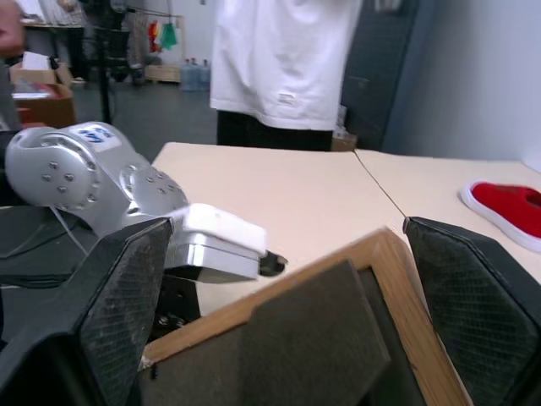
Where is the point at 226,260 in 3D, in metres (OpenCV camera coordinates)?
(-0.019, 0.028, 0.162)

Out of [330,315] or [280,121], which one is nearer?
[330,315]

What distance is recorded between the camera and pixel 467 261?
7.4 centimetres

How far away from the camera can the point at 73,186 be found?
0.683 ft

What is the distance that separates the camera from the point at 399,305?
0.091 meters

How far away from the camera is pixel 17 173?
21.2cm

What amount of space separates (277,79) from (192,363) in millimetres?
758

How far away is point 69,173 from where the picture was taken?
8.12 inches

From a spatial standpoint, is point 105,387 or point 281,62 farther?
point 281,62

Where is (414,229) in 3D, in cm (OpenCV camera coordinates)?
(4.5, 0.8, 10.2)

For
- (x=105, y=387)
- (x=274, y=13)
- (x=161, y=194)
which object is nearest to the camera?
(x=105, y=387)

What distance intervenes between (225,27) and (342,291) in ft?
2.754

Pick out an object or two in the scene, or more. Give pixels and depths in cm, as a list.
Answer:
- white shirt (287, 59): 79.3 cm

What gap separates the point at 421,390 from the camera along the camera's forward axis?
8.0 cm

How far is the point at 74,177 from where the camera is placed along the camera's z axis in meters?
0.207

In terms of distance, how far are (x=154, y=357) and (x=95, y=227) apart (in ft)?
0.332

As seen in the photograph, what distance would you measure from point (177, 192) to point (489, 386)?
215mm

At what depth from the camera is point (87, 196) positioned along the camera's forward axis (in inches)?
8.25
